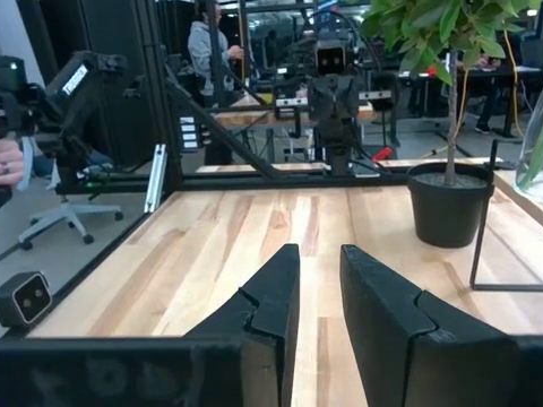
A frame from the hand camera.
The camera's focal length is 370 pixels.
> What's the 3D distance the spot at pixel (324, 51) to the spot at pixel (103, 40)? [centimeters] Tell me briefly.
334.3 cm or so.
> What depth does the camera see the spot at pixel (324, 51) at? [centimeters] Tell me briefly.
The depth is 57.8 cm.
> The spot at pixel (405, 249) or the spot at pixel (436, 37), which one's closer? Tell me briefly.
It's the spot at pixel (436, 37).
